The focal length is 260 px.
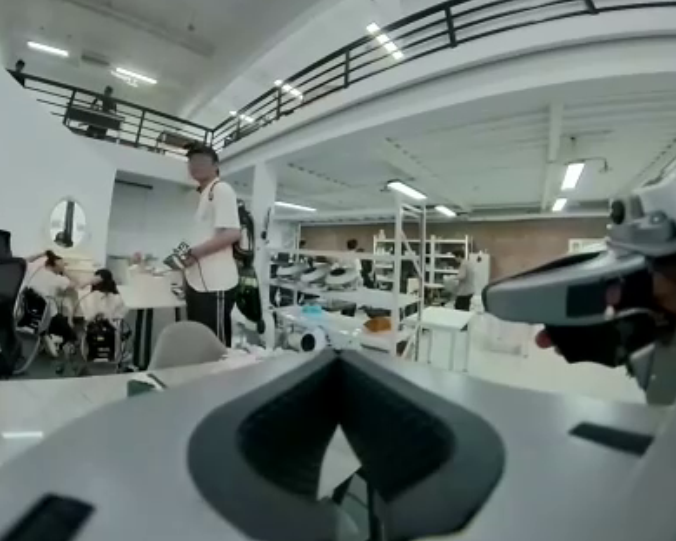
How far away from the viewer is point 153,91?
5622mm

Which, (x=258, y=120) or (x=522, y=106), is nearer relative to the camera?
(x=522, y=106)

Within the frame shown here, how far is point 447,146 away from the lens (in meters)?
3.053

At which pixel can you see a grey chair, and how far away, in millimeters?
(188, 343), 1154 millimeters

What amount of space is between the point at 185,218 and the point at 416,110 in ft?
18.176

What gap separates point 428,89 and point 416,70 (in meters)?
0.204

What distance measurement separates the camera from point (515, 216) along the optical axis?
5.585m

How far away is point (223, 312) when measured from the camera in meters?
1.550

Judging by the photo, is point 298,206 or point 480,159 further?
point 298,206

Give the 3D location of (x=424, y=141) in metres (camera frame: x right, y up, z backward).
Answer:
(1.124, 1.617, -2.974)

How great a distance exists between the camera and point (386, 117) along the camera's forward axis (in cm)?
204.1

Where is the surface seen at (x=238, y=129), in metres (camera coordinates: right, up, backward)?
(-1.872, 2.569, -4.228)

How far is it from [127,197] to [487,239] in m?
8.504

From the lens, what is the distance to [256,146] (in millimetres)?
3299

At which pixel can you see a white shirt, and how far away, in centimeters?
(214, 261), 151.1 centimeters

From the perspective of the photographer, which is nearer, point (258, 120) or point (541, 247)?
point (258, 120)

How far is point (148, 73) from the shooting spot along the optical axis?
4.926m

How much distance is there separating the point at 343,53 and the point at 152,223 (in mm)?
5078

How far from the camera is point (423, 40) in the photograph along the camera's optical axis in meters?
1.914

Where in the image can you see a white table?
(32, 413)
